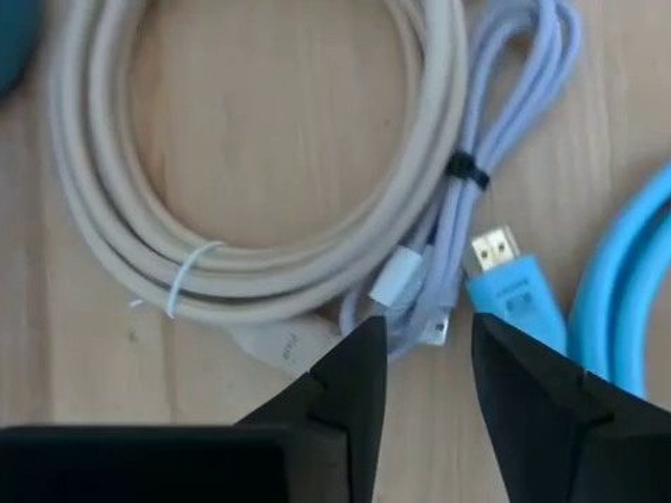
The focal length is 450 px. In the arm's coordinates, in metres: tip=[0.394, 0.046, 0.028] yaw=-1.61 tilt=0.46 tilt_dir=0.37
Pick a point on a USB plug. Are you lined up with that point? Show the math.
USB plug: pixel (510, 285)
Where the gripper would land: (432, 326)
Error right in the image ≈ 0.021 m
Error up in the image ≈ 0.011 m
Image right, in the arm's axes = (cos(yaw), sin(yaw)) = (cos(-1.61), sin(-1.61)) = (-0.039, -0.999)
Image up, in the arm's axes = (-sin(yaw), cos(yaw)) = (0.999, -0.039)
Move = error right · image right + error up · image up = 0.021 · (-0.039, -0.999) + 0.011 · (0.999, -0.039) = (0.010, -0.021) m
Goal = tip + move = (0.394, 0.046) + (0.010, -0.021) = (0.404, 0.025) m
Length of the move = √(0.010² + (-0.021)²) = 0.023 m
Lined up (within 0.02 m)? 0.023 ≥ 0.02, so no
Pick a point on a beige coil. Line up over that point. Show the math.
Beige coil: pixel (236, 166)
Where the gripper would land: (432, 326)
Error right in the image ≈ -0.063 m
Error up in the image ≈ 0.049 m
Image right, in the arm's axes = (cos(yaw), sin(yaw)) = (cos(-1.61), sin(-1.61)) = (-0.039, -0.999)
Image up, in the arm's axes = (-sin(yaw), cos(yaw)) = (0.999, -0.039)
Move = error right · image right + error up · image up = -0.063 · (-0.039, -0.999) + 0.049 · (0.999, -0.039) = (0.051, 0.061) m
Goal = tip + move = (0.394, 0.046) + (0.051, 0.061) = (0.445, 0.107) m
Length of the move = √(0.051² + 0.061²) = 0.080 m
Lined up before moving (within 0.02 m)? 0.080 ≥ 0.02, so no
